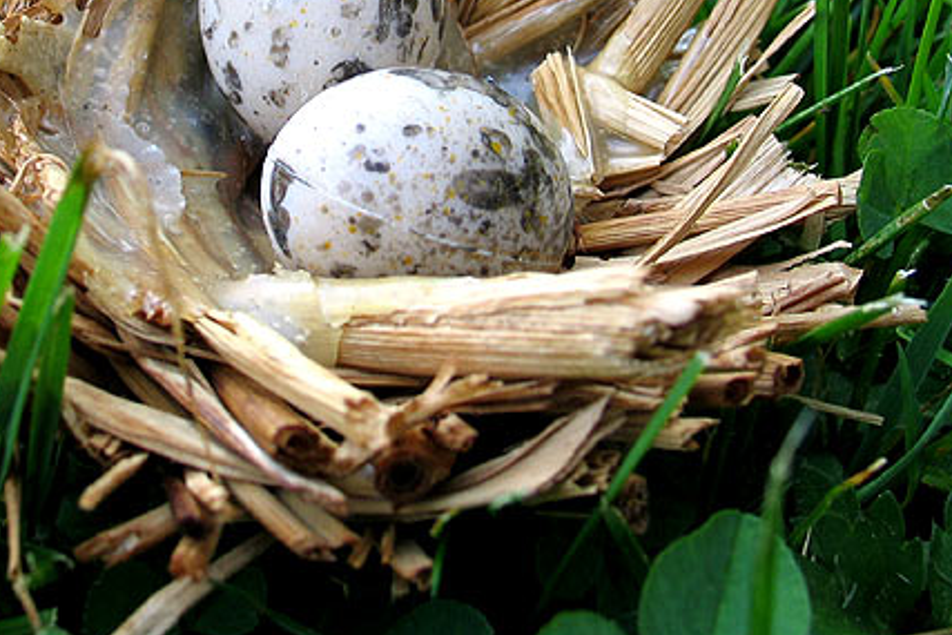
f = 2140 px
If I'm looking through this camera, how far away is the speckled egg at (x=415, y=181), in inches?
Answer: About 8.4 inches.
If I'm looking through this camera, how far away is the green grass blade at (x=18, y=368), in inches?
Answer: About 7.4 inches.
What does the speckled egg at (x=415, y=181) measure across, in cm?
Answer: Around 2.0 centimetres, I'd say.
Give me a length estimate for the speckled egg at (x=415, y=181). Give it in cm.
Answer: Somewhere around 3.1 centimetres.
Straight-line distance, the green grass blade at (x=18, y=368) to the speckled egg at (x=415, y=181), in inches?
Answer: ~1.8 inches
